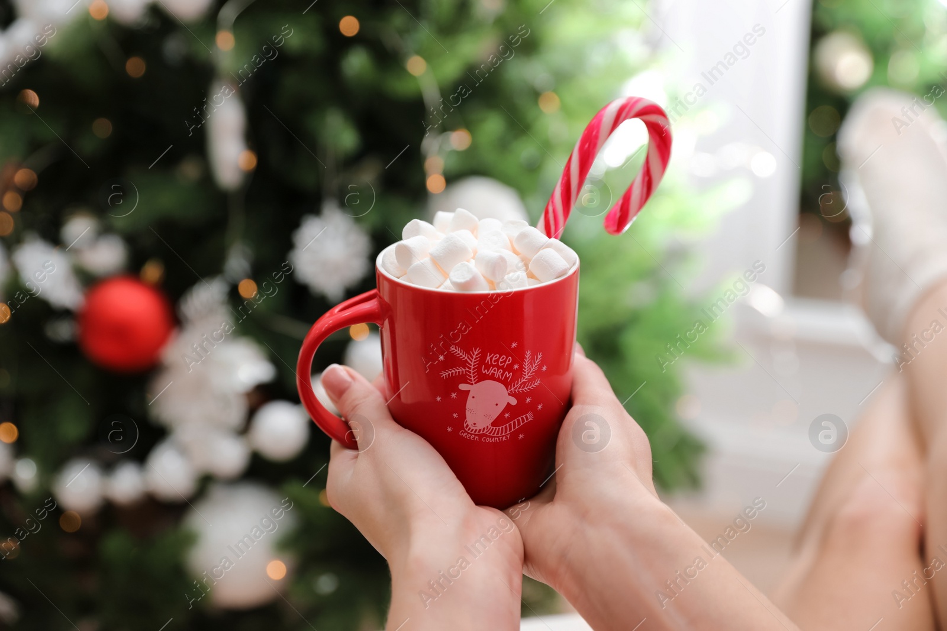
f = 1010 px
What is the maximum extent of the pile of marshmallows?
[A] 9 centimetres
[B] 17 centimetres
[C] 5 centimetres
A
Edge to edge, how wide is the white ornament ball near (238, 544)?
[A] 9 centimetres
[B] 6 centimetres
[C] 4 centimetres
A
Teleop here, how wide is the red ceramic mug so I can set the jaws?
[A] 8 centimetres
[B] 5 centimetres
A
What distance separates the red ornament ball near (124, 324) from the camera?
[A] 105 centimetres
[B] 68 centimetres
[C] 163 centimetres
B
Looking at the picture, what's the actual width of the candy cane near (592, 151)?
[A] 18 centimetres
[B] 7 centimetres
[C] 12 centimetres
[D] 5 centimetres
D
